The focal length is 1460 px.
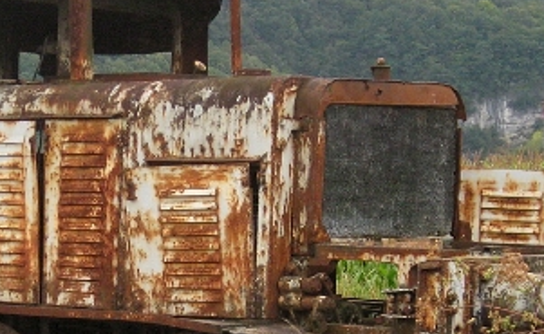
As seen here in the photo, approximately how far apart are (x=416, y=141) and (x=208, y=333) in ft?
4.84

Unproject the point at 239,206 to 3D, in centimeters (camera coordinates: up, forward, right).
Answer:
(-18, 651, -14)

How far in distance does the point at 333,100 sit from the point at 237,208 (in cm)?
64

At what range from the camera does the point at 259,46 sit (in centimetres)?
4085

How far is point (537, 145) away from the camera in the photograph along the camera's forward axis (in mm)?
21505

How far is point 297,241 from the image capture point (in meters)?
6.47

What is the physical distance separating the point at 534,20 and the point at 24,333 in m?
40.7

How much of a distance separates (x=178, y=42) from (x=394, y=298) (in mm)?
2928

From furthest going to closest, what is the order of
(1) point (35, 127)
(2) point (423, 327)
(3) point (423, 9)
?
1. (3) point (423, 9)
2. (1) point (35, 127)
3. (2) point (423, 327)

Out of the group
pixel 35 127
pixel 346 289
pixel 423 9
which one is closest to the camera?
pixel 35 127

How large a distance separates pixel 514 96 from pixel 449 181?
3391cm

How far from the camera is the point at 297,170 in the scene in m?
6.48

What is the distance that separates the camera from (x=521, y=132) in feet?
126

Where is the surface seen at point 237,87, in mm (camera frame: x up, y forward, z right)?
(361, 6633, -156)

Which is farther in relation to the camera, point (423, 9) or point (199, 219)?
point (423, 9)

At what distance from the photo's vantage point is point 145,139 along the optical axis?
6.80 m

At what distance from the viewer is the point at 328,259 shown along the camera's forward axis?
20.8 feet

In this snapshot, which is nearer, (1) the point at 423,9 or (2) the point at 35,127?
(2) the point at 35,127

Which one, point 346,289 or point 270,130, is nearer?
point 270,130

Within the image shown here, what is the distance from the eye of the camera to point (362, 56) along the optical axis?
3993 cm

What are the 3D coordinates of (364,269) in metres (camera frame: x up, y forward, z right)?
(-0.93, 13.27, 0.83)

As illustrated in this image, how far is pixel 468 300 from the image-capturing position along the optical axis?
19.1 feet

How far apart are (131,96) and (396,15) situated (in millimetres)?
36397
